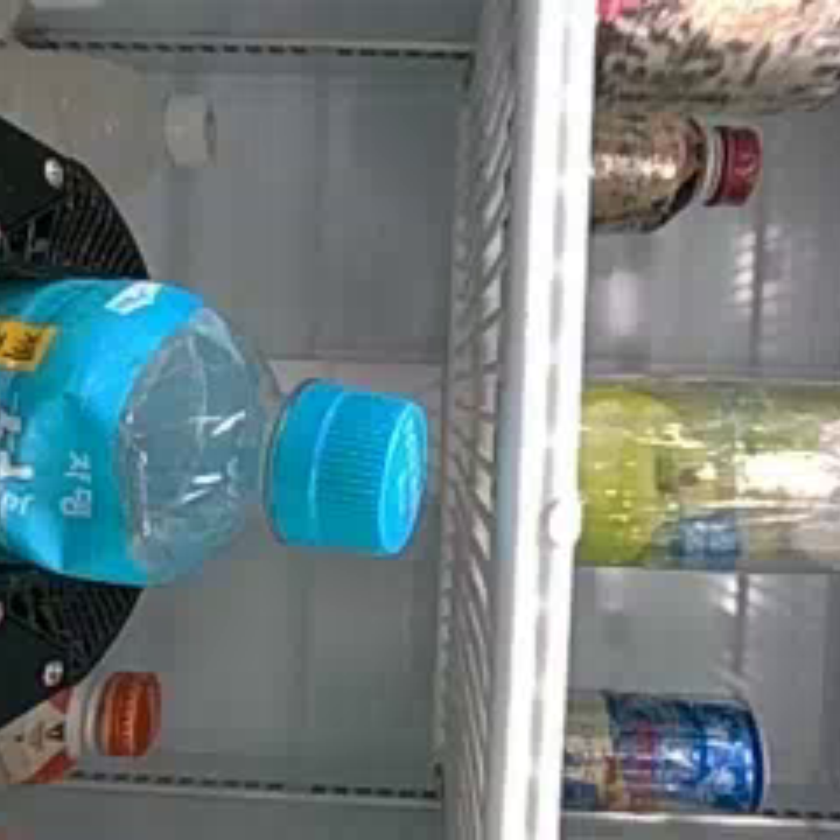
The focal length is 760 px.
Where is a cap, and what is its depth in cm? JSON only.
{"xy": [344, 484], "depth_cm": 14.4}
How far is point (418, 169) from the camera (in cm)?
50.0
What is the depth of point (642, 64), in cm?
21.2
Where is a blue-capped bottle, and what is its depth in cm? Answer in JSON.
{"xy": [57, 414], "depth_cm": 13.3}
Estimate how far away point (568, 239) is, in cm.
15.3
